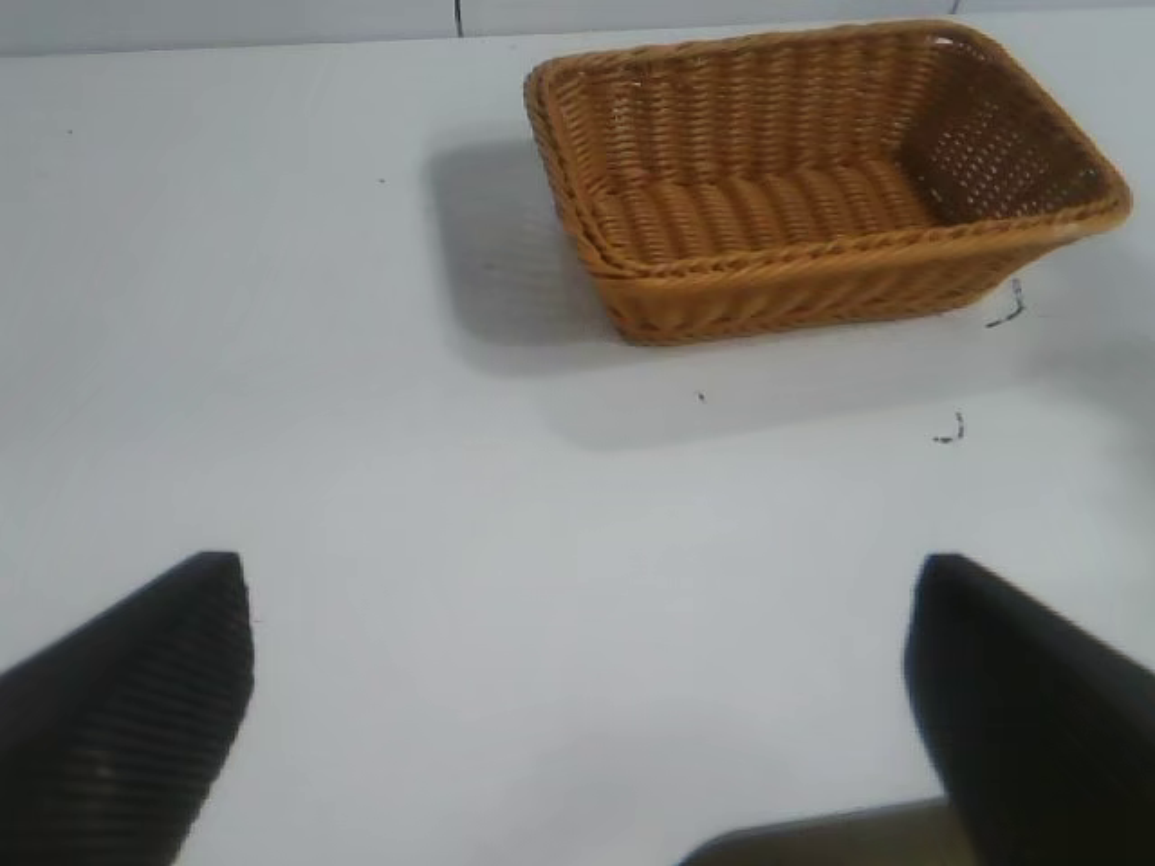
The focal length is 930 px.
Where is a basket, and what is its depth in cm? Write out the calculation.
Position in the image: (813, 291)
Endpoints: (556, 208), (1096, 144)
Size in pixels = sqrt((1096 - 556)^2 + (208 - 144)^2) = 544 px
Actual size: about 25.6 cm
Depth = focal length * actual size / size in pixels = 930 * 25.6 / 544 = 43.8 cm
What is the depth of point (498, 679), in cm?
35.4
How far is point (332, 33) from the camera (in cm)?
61.8
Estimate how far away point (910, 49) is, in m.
0.509
